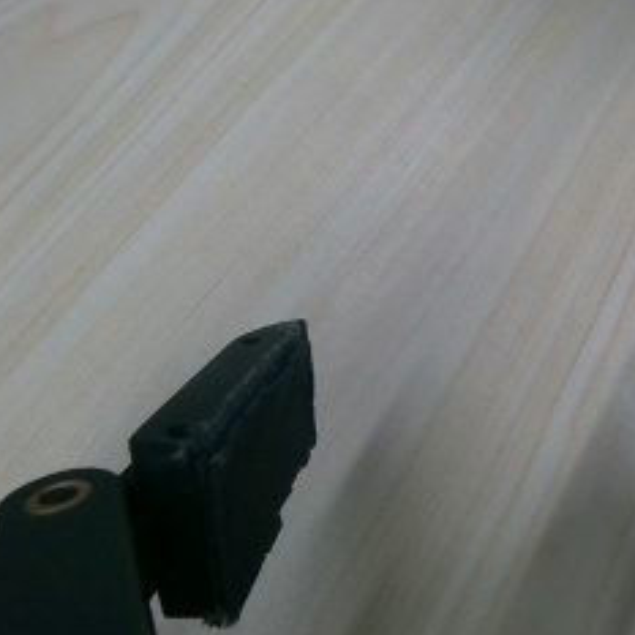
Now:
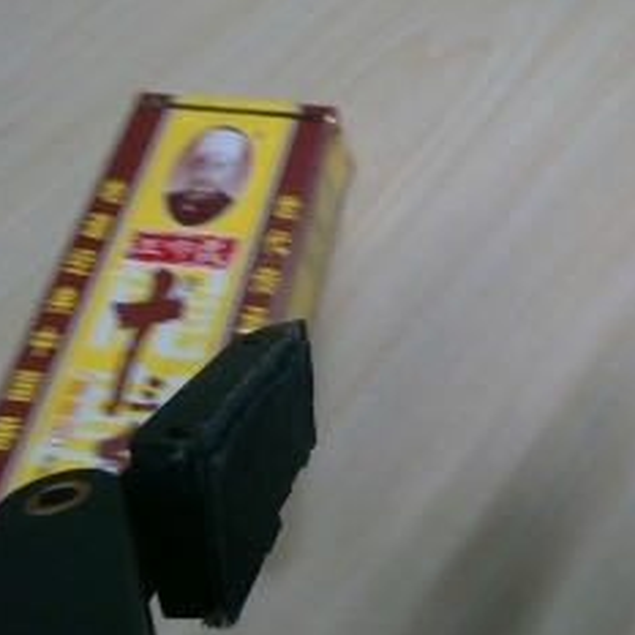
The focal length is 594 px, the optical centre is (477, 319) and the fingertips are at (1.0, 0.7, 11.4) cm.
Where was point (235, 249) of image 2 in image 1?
out of view
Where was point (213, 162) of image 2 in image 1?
out of view
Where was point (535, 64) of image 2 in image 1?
[195, 35]
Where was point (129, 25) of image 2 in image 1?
out of view
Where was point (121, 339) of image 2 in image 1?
out of view
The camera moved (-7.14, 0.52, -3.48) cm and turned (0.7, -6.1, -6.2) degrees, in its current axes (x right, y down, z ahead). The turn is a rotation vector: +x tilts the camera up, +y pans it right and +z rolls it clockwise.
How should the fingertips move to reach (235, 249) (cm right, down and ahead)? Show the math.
Same point in image 1: out of view, so can't triangulate
Depth ≈ 14.6 cm
Right of the camera = (x − centre x) × depth / focal length = (235 − 477) × 14.6 / 594 = -5.9 cm
Down from the camera = (y − centre y) × depth / focal length = (249 − 319) × 14.6 / 594 = -1.7 cm
Offset = (right, down, depth) − fingertips = (-5.9, -1.7, 14.6) − (1.0, 0.7, 11.4) = (-6.9, -2.4, 3.2) cm
Would the fingertips close on that exact spot? no
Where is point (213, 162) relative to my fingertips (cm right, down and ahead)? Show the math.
Same point in image 1: out of view, so can't triangulate
Depth ≈ 15.6 cm
Right of the camera = (x − centre x) × depth / focal length = (213 − 477) × 15.6 / 594 = -6.9 cm
Down from the camera = (y − centre y) × depth / focal length = (162 − 319) × 15.6 / 594 = -4.1 cm
Offset = (right, down, depth) − fingertips = (-6.9, -4.1, 15.6) − (1.0, 0.7, 11.4) = (-7.9, -4.8, 4.2) cm
Would the fingertips close on that exact spot? no
